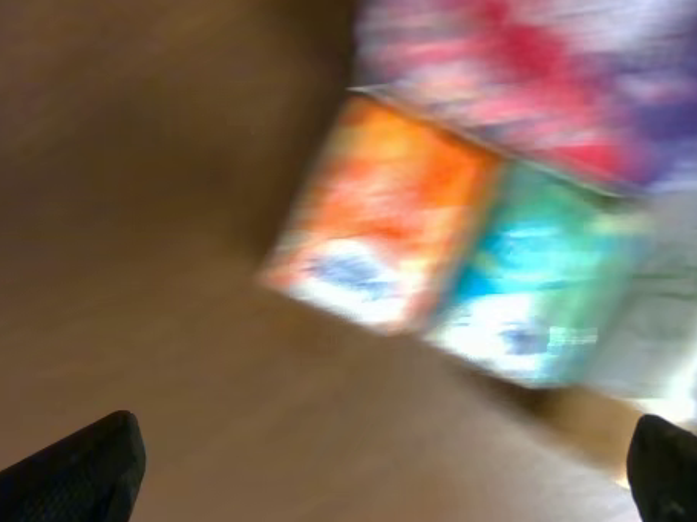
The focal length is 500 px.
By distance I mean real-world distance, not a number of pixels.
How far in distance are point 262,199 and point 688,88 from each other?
0.517 ft

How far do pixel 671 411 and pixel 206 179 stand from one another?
191 millimetres

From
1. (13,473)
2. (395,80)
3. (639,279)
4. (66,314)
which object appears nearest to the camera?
(13,473)

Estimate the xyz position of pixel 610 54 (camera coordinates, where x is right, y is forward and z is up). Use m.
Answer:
(0.081, 0.147, 0.064)

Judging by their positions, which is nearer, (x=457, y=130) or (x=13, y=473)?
(x=13, y=473)

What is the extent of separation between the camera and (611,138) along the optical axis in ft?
0.512

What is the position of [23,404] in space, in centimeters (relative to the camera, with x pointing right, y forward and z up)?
(-12.4, 19.9, -5.5)

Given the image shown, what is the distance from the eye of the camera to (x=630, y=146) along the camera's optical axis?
15.7 cm

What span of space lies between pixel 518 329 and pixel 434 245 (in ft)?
0.145

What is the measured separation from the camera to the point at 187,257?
200 mm

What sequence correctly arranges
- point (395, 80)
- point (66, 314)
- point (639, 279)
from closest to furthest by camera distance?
point (395, 80), point (639, 279), point (66, 314)

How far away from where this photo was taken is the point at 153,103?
0.648ft

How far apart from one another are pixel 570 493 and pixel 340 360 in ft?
0.391

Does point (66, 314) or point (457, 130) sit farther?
point (66, 314)

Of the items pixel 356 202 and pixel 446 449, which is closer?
pixel 356 202

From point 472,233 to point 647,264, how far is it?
0.067 meters

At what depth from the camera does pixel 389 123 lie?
175 mm

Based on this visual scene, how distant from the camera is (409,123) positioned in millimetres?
176

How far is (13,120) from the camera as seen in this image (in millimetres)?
195

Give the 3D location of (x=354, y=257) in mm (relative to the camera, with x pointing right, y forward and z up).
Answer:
(3, 179, 1)

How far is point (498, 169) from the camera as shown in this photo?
0.580 ft

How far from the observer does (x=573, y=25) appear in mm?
144

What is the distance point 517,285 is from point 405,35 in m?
0.094
